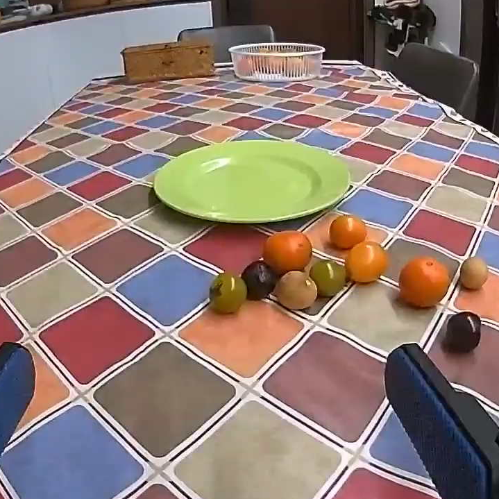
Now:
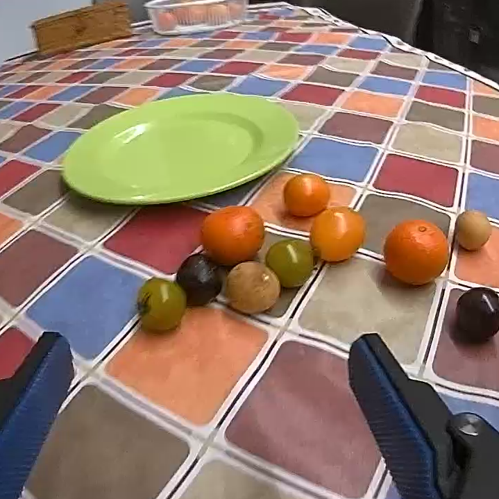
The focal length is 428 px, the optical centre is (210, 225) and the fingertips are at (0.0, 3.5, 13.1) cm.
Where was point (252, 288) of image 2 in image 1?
[296, 288]
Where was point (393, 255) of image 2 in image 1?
[405, 282]
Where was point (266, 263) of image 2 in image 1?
[310, 275]
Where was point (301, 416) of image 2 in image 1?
[320, 382]
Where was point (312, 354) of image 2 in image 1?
[334, 342]
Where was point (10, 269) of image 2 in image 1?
[103, 255]
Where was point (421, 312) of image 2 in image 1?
[421, 326]
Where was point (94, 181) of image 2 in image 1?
[180, 199]
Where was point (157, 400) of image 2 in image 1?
[216, 358]
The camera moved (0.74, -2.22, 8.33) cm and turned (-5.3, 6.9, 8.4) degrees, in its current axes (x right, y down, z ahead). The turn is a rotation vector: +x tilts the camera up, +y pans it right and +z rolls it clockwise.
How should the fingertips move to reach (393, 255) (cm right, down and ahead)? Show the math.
Match in image 1: (405, 282)
Lens distortion: too large to triangulate
Depth by eye: about 22.7 cm
Right of the camera: about 10.4 cm
Down from the camera: about 1.7 cm
Offset = (right, down, depth) - fingertips = (10.4, 1.7, 22.7) - (0.0, 3.5, 13.1) = (10.4, -1.8, 9.6) cm
Between the fingers? no
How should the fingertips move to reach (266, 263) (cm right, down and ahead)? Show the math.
Match in image 1: (310, 275)
Lens distortion: small
With the camera's turn undone = (310, 275) rotated by (5.3, -6.9, -8.4) degrees = (260, 224)
Parallax in y = 224 - 263 = -39 px
Pixels from centre = 224 - 225 = -1 px
Depth = (focal length * move down - pixels from centre * move ahead) / parallax = (428 * (-2.22) - (-1) * 8.33) / (-39) = (-950.16 - (-8.33)) / (-39) = -941.83 / (-39) = 24.1 cm
Right of the camera = (x - centre x) * depth / focal length = (266 - 210) * 24.1 / 428 = 3.2 cm
Down from the camera = (y - centre y) * depth / focal length = (263 - 225) * 24.1 / 428 = 2.1 cm
Offset = (right, down, depth) - fingertips = (3.2, 2.1, 24.1) - (0.0, 3.5, 13.1) = (3.2, -1.4, 11.0) cm
Between the fingers? no
